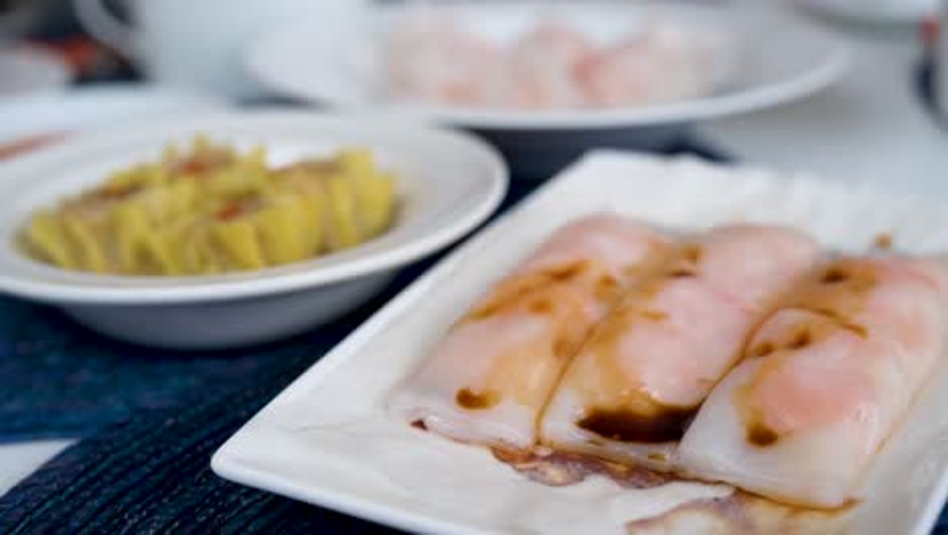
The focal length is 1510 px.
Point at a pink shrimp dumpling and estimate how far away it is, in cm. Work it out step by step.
Position in the image: (671, 345)
Edges: (568, 450), (782, 230)
Span in pixels = sqrt((782 - 568)**2 + (450 - 230)**2) = 307 px
Physical span ~ 7.5 cm
Depth = focal length * physical span / span in pixels = 1510 * 7.5 / 307 = 36.9 cm
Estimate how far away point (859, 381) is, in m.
0.346
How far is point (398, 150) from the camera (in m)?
0.505
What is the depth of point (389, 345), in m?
0.385
